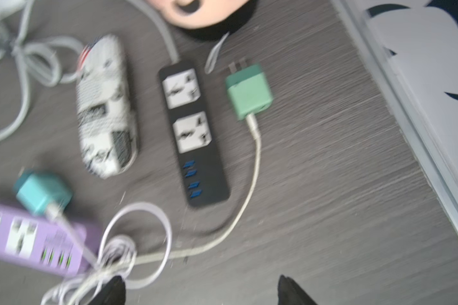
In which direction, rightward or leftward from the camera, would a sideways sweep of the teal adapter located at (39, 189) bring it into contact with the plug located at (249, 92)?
rightward
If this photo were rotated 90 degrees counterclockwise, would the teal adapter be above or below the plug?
below
